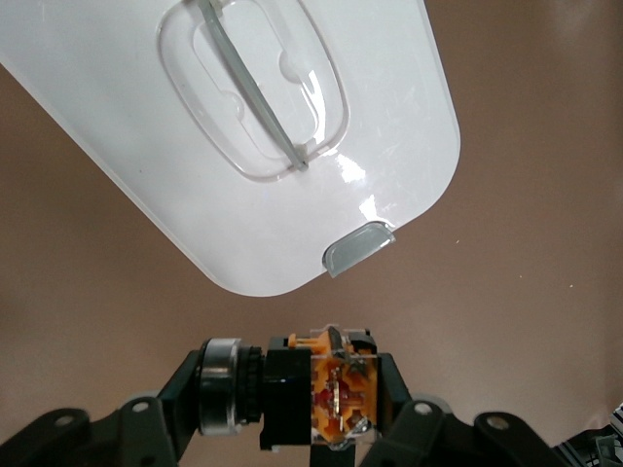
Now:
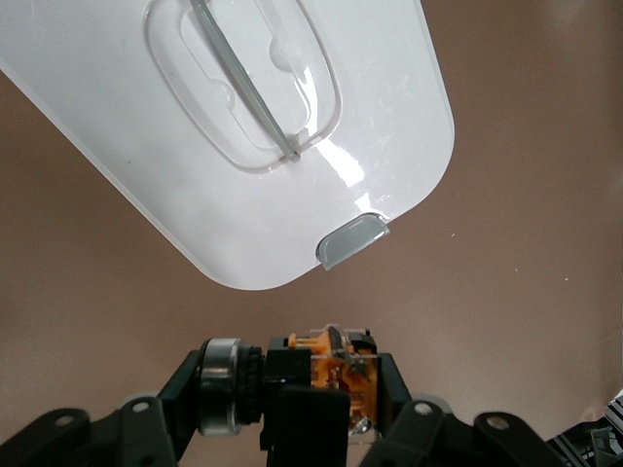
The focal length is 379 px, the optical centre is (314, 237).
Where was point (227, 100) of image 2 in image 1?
[237, 111]
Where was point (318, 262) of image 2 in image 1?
[325, 269]
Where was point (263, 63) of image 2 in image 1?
[272, 75]
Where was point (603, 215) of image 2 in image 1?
[608, 223]
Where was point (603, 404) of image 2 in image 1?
[608, 411]
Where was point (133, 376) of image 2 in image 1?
[139, 379]
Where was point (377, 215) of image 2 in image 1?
[383, 223]
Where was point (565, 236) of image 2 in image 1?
[570, 244]
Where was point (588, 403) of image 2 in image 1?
[593, 410]
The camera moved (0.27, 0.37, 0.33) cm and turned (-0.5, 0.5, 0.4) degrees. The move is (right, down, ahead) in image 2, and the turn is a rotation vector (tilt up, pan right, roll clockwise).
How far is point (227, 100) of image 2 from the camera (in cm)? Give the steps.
Match in image 1: (237, 111)
Lens distortion: small
Without the rotation = (237, 111) rotated by (0.5, -0.5, -0.4) degrees = (232, 108)
Shift in y = 108 - 100 = 8 px, too small to triangulate
Depth ~ 24.5 cm
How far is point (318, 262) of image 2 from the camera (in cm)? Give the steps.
Match in image 1: (325, 269)
Lens distortion: small
Without the rotation = (325, 269) rotated by (0.5, -0.5, -0.4) degrees = (322, 266)
Shift in x = 322 - 318 = 4 px, too small to triangulate
Depth ~ 32.8 cm
